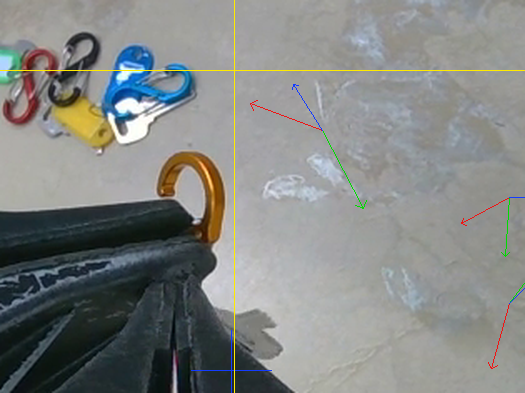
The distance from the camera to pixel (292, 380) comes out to 32 cm.
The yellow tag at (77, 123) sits 39 cm from the camera.
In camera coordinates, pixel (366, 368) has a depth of 31 cm.
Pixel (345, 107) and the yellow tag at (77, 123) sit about 16 cm from each other.
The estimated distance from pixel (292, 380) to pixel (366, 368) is 4 cm.
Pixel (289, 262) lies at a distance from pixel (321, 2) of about 15 cm.
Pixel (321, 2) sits 37 cm from the camera.
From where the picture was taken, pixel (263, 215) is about 35 cm away.
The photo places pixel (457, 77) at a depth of 34 cm.
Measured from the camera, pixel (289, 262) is 34 cm away.
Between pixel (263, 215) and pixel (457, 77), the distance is 12 cm.
